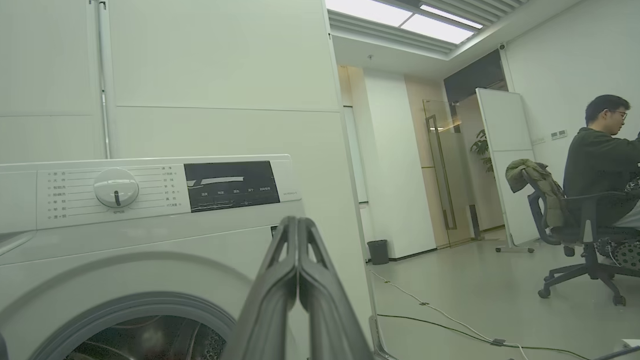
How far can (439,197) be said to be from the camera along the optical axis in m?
3.804

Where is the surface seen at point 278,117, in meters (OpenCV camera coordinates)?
(-0.131, -0.195, 0.898)

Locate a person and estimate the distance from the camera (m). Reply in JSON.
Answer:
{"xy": [608, 167], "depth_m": 1.602}

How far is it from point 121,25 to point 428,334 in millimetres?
1822

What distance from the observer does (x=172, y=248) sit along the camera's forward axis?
0.381 m

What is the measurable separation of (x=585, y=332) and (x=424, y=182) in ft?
8.383

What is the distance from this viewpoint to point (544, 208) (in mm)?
1779

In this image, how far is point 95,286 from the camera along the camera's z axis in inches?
13.14

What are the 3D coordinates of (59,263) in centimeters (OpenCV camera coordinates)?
(-32.5, 10.4, 31.7)

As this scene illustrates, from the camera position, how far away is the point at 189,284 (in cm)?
38.9

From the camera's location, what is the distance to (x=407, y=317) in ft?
5.679

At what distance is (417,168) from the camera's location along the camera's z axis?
373.4 cm

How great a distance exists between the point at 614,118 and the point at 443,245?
7.671ft

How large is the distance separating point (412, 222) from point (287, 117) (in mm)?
3035

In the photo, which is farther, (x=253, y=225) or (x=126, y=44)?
(x=126, y=44)

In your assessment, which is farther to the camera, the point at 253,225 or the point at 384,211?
the point at 384,211

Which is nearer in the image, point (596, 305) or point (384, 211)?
point (596, 305)

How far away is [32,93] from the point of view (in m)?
0.609
